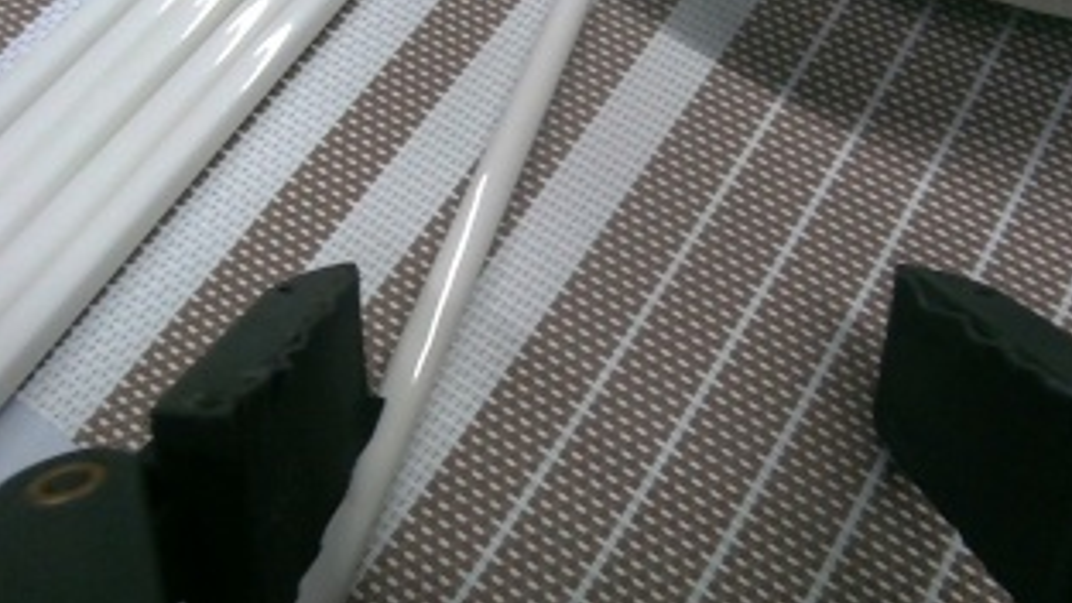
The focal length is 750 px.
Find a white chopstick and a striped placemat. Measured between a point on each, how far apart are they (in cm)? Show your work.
White chopstick: at (70, 262), depth: about 10.8 cm
Striped placemat: at (827, 125), depth: about 11.7 cm
Gap in the image plane: about 11.6 cm
Depth gap = 11.7 - 10.8 = 0.9 cm
Distance = sqrt(gap in the image plane^2 + depth gap^2) = sqrt(11.6^2 + 0.9^2) = 11.6 cm
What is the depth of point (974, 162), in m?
0.115
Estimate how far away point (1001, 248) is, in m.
0.110
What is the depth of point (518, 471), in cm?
10.1
